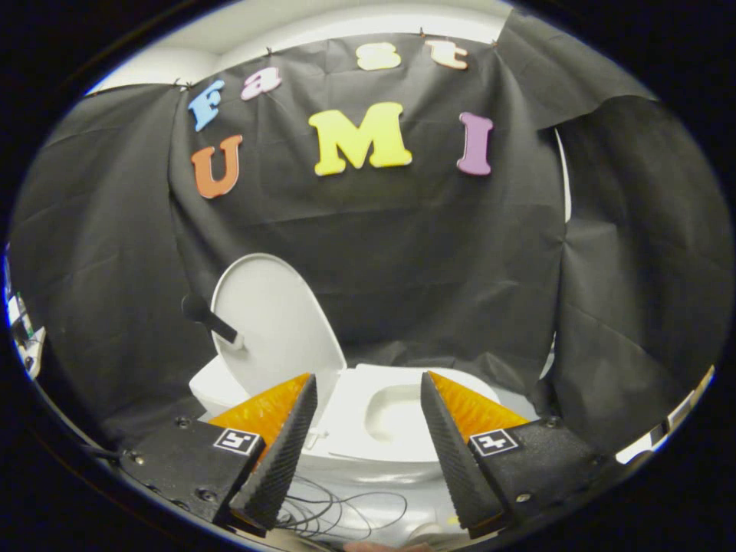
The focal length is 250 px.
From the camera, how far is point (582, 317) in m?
0.647

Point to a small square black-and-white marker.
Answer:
[237, 441]

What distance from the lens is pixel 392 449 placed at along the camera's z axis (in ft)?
1.205

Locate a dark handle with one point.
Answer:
(208, 318)

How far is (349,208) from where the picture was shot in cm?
103.8

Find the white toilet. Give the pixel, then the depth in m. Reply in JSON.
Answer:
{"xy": [367, 445], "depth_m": 0.385}

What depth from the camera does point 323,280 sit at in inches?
46.16

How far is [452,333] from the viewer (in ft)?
4.006

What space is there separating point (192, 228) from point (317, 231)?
79.3 centimetres

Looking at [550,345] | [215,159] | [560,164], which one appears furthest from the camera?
[215,159]

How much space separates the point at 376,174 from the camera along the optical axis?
969mm

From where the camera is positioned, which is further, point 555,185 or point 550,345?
point 550,345

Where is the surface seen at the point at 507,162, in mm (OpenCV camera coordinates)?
(582, -552, 813)

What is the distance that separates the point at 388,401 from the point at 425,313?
68.2cm

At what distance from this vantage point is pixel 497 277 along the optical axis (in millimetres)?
1056

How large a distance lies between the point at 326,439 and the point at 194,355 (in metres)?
1.053

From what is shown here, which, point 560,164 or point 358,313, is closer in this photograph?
point 560,164

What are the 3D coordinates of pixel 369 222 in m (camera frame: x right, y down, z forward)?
(0.008, -0.266, 1.055)

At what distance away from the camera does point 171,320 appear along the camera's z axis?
3.203ft

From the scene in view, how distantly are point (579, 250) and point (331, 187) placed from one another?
3.513 ft

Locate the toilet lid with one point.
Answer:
(275, 322)
